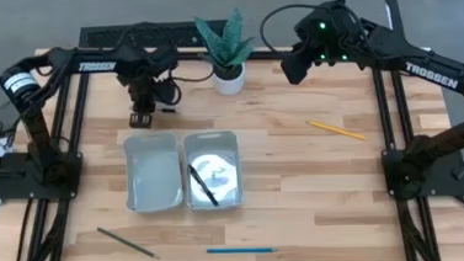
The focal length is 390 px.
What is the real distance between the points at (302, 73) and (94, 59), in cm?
43.8
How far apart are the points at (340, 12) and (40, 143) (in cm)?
67.9
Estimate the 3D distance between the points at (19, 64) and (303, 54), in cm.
57.9
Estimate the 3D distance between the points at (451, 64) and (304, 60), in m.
0.290
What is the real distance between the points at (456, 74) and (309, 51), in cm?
29.7
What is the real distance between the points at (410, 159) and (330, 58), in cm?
31.5
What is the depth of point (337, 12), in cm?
74.0
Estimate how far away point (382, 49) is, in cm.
71.6
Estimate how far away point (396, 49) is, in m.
0.714
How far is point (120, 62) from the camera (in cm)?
84.7
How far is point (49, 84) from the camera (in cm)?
71.7
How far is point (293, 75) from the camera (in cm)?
85.4
